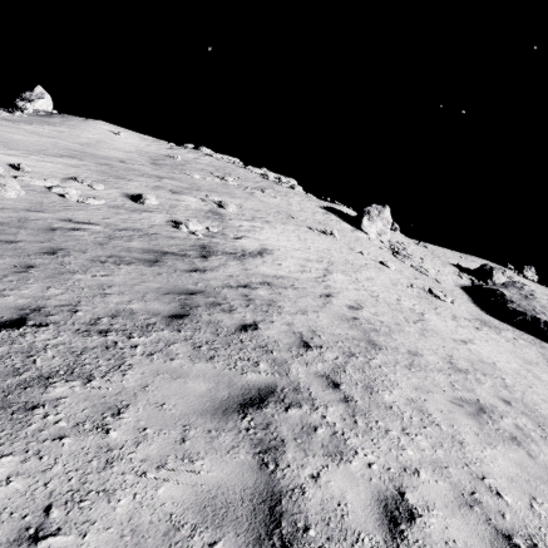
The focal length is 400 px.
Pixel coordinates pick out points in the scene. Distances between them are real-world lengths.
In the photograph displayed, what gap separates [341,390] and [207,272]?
20.3 feet

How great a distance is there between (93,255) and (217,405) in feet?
21.7

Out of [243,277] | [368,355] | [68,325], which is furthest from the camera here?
[243,277]

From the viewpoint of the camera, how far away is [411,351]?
9.01 meters

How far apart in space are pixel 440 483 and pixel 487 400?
3856mm

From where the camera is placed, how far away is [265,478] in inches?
143

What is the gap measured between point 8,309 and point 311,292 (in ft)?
26.0

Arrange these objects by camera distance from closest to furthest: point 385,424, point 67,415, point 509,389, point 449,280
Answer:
point 67,415, point 385,424, point 509,389, point 449,280

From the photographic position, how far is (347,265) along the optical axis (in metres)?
21.1

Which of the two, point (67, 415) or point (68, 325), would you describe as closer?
point (67, 415)

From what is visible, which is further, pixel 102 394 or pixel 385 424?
pixel 385 424

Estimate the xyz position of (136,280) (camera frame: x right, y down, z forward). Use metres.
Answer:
(-2.73, 0.09, 8.62)

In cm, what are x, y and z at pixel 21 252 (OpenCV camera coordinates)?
(-493, -47, 870)

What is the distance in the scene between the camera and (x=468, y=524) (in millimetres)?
3596

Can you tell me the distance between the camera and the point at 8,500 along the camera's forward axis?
2.95 m

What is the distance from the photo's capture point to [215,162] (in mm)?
42116

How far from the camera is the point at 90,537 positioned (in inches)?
111

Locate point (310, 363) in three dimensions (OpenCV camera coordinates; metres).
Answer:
(0.60, 1.36, 6.35)

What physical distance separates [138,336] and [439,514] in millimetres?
4190

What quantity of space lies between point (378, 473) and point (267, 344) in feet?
9.79

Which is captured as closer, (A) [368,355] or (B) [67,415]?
(B) [67,415]

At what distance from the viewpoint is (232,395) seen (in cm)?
486

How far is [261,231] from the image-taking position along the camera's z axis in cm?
2098
